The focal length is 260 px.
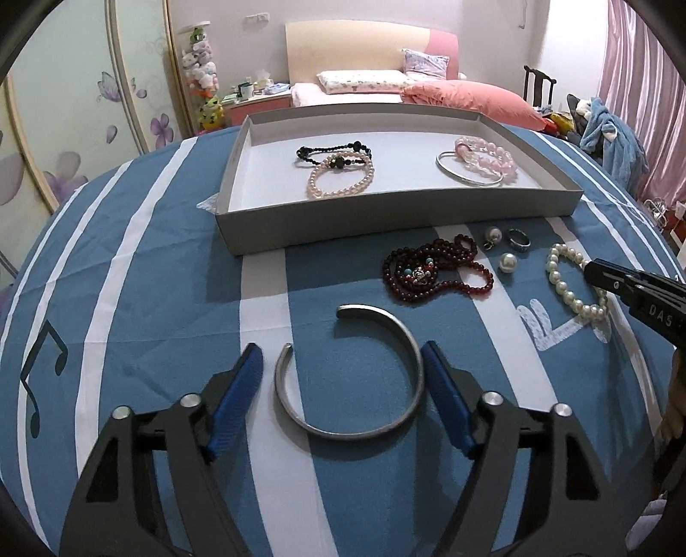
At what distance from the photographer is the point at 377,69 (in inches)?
63.36

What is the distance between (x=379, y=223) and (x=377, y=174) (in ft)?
0.262

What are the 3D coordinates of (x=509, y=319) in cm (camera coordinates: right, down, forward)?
(9.7, 2.4, 12.9)

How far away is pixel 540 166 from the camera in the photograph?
21.9cm

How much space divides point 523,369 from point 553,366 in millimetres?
25

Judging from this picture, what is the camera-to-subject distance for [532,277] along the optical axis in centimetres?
14.8

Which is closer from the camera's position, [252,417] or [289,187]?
[252,417]

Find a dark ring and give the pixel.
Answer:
(519,240)

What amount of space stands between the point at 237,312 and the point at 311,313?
41 mm

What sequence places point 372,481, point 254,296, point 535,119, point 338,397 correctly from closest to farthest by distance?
point 372,481
point 338,397
point 254,296
point 535,119

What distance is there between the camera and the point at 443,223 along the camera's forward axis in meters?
0.172

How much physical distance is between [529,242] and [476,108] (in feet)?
3.818

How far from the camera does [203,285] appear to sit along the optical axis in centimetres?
14.5

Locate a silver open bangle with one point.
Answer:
[365, 312]

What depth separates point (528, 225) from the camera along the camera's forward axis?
18.1cm

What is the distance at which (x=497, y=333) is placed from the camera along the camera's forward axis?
0.125m

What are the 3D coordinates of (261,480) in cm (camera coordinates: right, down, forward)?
(-3.4, 8.5, 8.3)

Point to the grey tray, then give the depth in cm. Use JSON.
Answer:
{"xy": [386, 219], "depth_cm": 15.8}

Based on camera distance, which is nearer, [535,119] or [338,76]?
[535,119]

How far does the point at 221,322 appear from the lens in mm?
131
